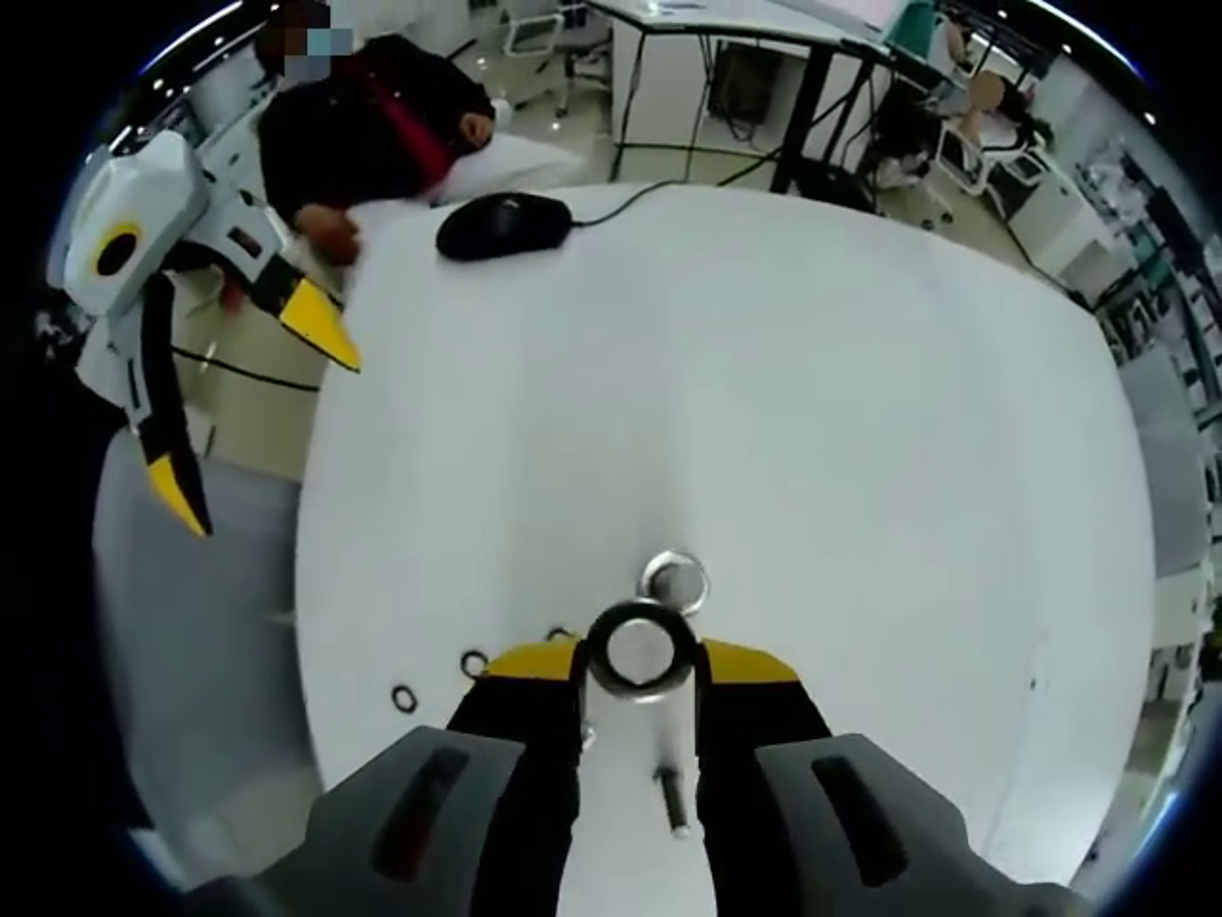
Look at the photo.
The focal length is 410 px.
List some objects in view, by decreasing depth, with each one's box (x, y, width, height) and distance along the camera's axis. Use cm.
- black computer mouse: [437, 193, 136, 69]; 25.1 cm
- white desk: [296, 187, 857, 730]; 22.8 cm
- black rubber ring: [391, 684, 27, 30]; 18.8 cm
- metal bolt: [655, 766, 36, 73]; 17.1 cm
- black rubber ring: [584, 598, 115, 101]; 12.3 cm

